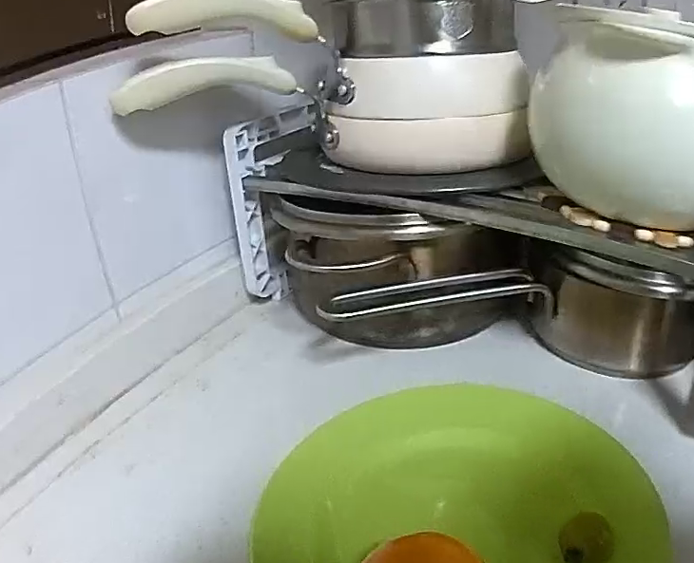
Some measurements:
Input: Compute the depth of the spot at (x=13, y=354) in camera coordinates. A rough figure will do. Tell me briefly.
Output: Looks like 374 millimetres.
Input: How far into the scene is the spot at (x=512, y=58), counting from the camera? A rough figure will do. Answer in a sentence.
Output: I'd estimate 401 millimetres.
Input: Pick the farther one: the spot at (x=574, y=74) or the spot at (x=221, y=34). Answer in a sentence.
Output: The spot at (x=221, y=34) is more distant.
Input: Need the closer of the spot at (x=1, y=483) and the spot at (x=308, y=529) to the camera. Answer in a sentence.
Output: The spot at (x=308, y=529) is closer to the camera.
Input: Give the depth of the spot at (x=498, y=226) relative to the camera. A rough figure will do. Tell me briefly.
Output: About 359 millimetres from the camera.
